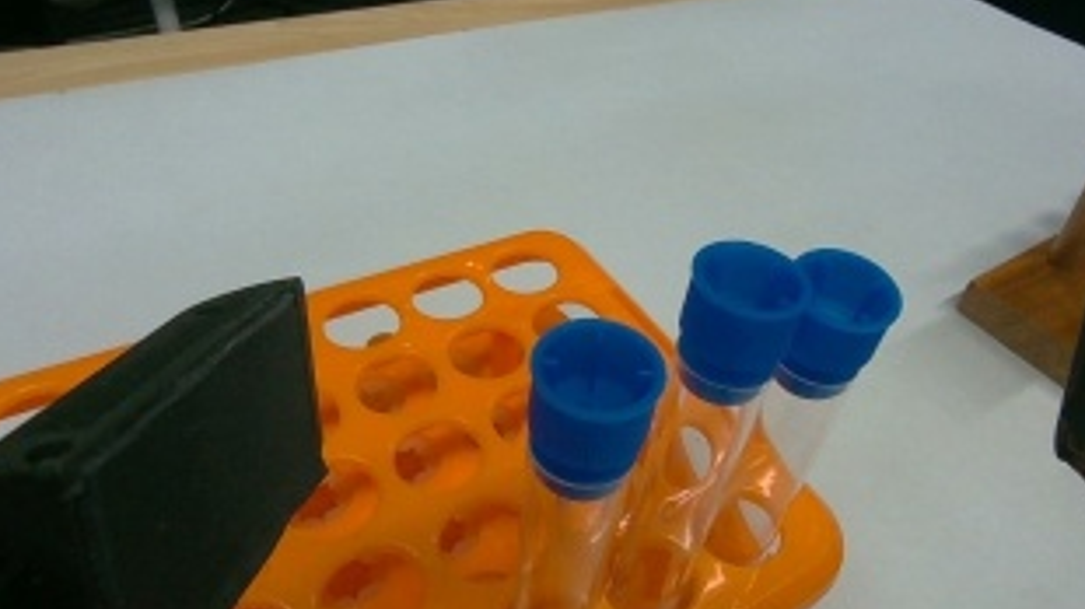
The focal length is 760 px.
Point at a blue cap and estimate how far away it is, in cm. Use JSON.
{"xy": [596, 365], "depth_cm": 9.3}
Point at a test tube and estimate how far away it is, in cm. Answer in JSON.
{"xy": [747, 295], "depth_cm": 10.3}
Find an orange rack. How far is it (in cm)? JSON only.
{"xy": [376, 603], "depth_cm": 13.7}
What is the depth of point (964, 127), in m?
0.419
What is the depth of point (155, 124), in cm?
32.8
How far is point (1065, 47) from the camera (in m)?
0.534
